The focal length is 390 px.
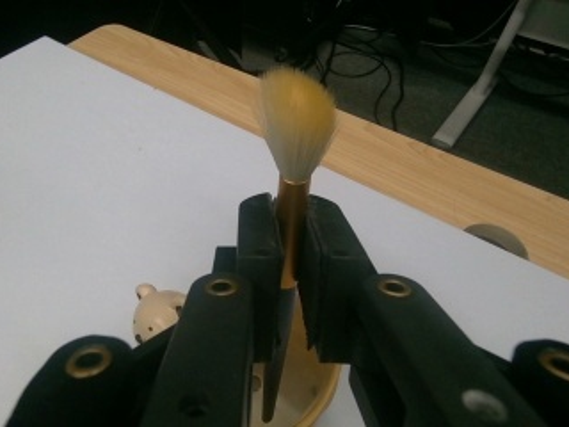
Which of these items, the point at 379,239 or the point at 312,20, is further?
the point at 312,20

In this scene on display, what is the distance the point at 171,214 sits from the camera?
0.298 meters

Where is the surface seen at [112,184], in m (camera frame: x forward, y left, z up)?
(0.316, 0.146, 0.025)

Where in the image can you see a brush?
(290, 168)

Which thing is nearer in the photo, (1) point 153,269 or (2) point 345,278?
(2) point 345,278

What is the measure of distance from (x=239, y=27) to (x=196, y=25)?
0.581 feet

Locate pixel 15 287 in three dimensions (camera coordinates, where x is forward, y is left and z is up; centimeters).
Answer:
(25.5, 18.9, -5.2)

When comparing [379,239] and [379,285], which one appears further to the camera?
[379,239]

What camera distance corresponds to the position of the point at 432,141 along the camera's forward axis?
1.380m

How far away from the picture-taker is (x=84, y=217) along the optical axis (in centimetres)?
29.4

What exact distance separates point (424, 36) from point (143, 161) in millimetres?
1824

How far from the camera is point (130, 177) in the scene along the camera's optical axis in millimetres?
321

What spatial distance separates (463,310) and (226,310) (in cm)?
23.2

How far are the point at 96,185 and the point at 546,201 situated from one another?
0.380 meters

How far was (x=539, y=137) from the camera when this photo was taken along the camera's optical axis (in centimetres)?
144.3

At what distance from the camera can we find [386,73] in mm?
1651

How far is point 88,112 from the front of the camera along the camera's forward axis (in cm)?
37.3

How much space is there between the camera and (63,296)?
0.829 feet
